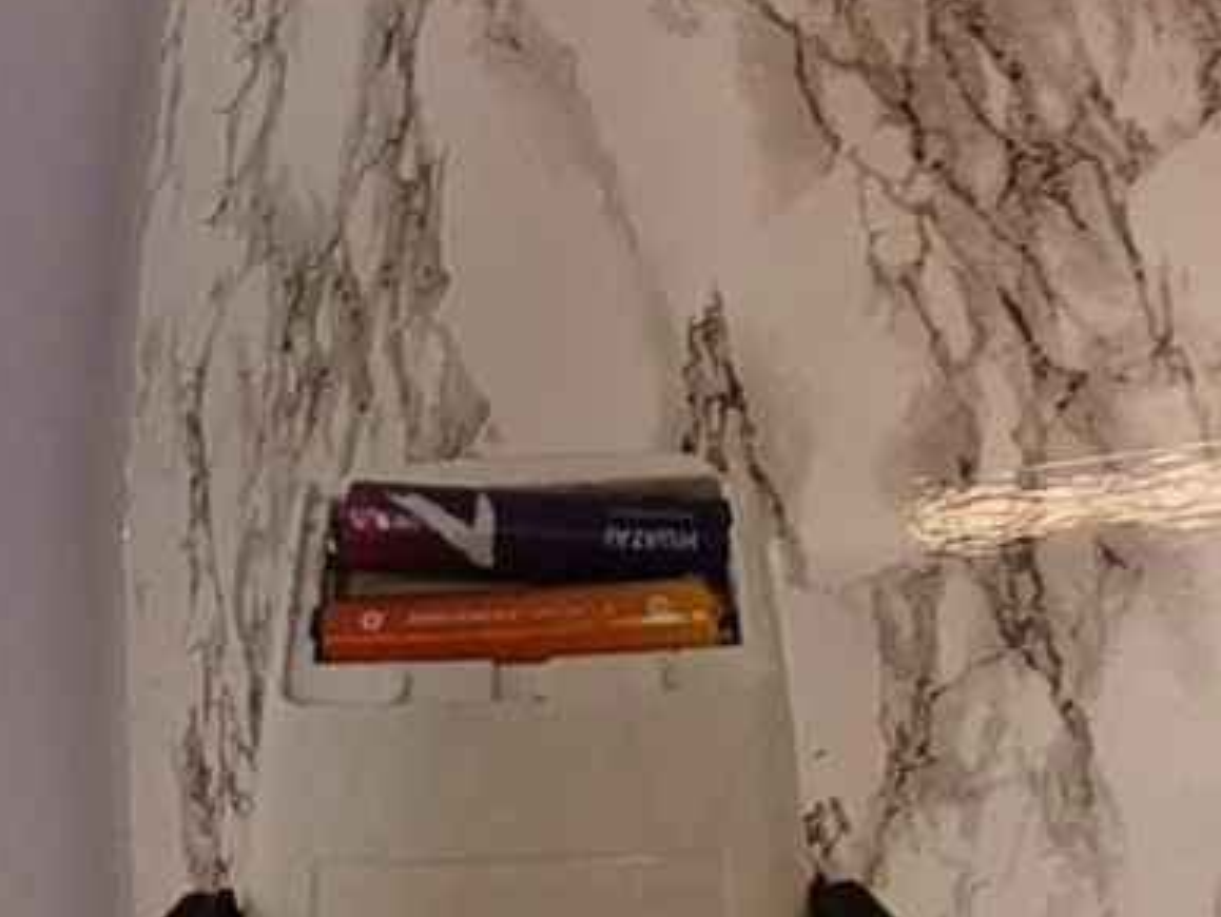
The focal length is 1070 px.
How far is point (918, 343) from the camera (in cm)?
21.6
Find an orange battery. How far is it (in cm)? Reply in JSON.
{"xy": [621, 618], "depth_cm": 11.0}
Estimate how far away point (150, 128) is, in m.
0.514
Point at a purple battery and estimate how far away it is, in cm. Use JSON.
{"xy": [396, 526], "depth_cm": 11.9}
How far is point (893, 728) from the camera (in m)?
0.207
